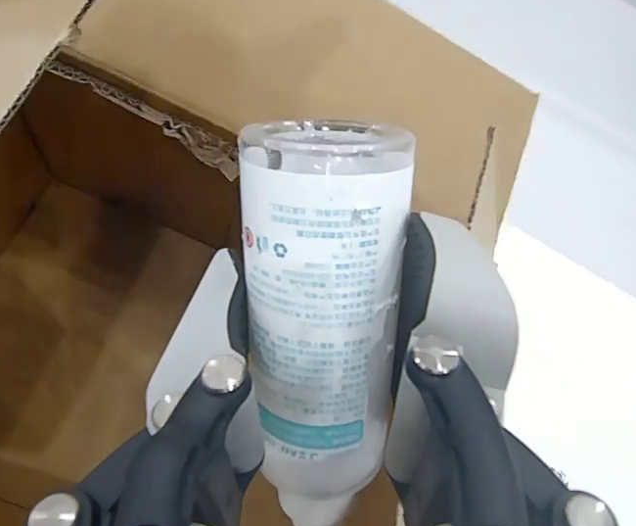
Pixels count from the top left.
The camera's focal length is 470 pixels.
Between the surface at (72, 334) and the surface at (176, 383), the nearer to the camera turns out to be the surface at (176, 383).
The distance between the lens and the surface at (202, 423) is eight centimetres.
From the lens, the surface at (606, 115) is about one hundred thirty-six centimetres away.
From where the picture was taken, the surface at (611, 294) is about forty-four centimetres away.
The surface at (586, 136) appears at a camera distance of one hundred thirty-two centimetres.
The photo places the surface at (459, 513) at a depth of seven centimetres.
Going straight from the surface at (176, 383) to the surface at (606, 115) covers one hundred sixty-four centimetres.
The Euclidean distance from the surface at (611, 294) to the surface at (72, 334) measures forty-eight centimetres.
